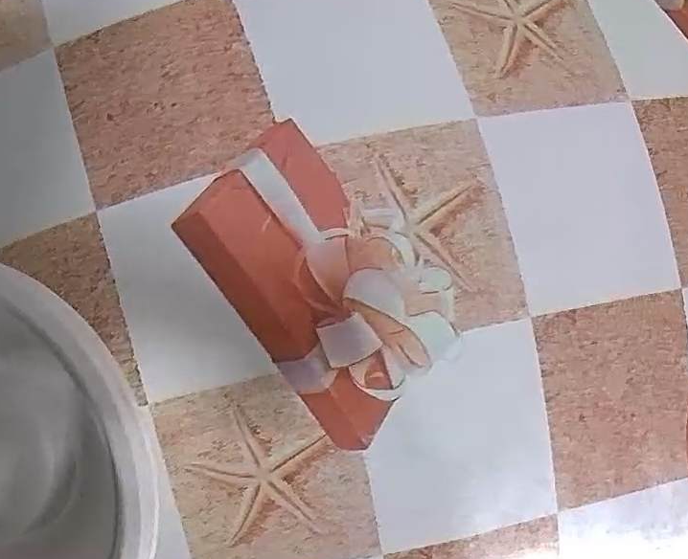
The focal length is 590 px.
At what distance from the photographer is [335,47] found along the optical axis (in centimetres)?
23.0

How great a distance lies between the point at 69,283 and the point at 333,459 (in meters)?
0.126

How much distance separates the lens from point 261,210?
22.4cm

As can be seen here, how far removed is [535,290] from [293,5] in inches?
5.80

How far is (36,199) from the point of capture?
0.720 ft

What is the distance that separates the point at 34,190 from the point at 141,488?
134 mm

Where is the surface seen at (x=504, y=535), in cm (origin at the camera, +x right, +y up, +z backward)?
(7.0, -9.9, -22.2)

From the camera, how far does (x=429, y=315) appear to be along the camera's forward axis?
22.5 centimetres

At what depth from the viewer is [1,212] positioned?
0.218 m

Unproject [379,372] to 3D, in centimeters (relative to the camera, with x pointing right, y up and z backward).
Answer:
(1.4, -3.5, -22.3)

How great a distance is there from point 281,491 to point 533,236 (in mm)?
142

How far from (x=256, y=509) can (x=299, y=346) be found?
6.6 centimetres

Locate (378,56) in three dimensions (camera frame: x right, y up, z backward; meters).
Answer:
(0.018, 0.091, -0.230)

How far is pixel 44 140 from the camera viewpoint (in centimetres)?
22.1

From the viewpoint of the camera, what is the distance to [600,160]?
0.233 meters

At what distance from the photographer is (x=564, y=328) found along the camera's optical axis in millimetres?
228

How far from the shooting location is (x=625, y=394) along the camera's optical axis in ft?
0.749

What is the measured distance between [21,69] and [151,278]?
115 millimetres
